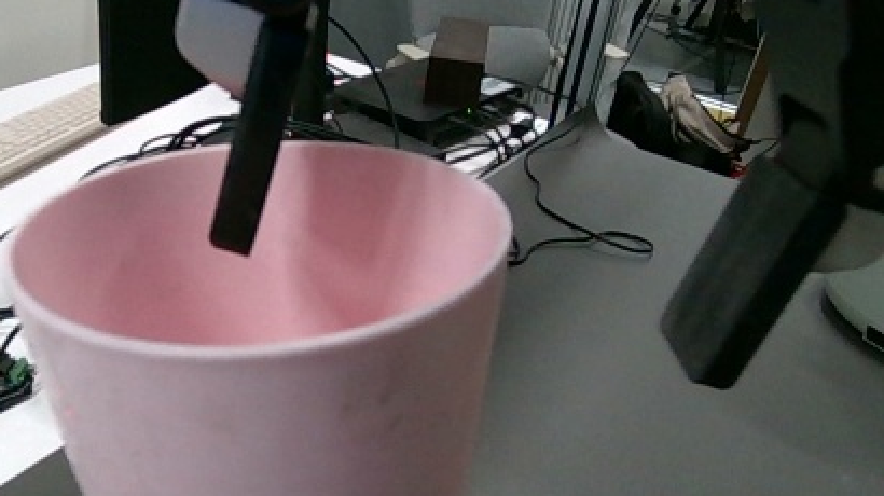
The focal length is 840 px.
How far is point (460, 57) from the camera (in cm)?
118.2
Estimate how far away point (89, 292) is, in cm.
12.9
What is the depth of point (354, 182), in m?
0.150
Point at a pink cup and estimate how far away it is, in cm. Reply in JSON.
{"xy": [264, 408], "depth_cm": 9.1}
